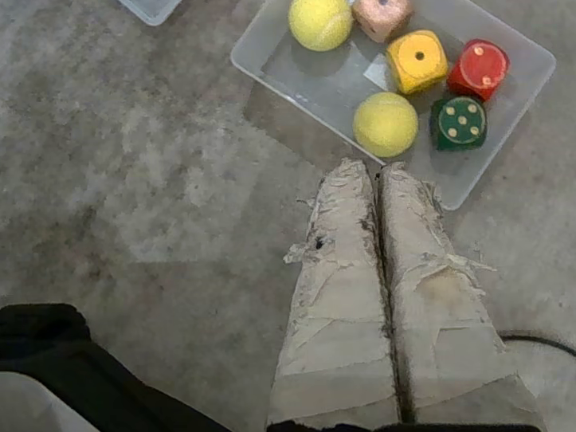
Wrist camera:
Relative to the camera, what is the 3D location of the tennis ball? Give three values in cm along the axes x right, y down, z forward.

(-1.0, -19.4, 49.6)

